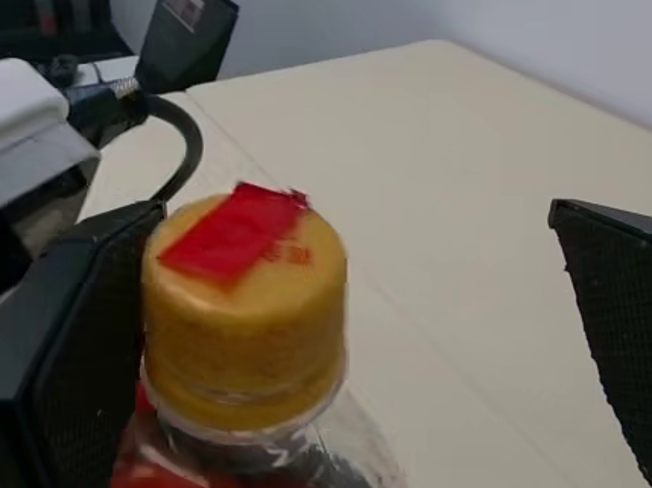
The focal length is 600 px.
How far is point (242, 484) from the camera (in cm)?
8.7
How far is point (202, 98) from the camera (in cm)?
66.8
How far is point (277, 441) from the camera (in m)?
0.085
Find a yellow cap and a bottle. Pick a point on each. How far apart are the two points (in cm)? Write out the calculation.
Yellow cap: pixel (246, 354), depth ~ 7.6 cm
Bottle: pixel (246, 435), depth ~ 8.1 cm
Gap in the image plane ~ 1.3 cm
Depth gap = 8.1 - 7.6 = 0.5 cm
Distance = sqrt(gap in the image plane**2 + depth gap**2) = sqrt(1.3**2 + 0.5**2) = 1.4 cm
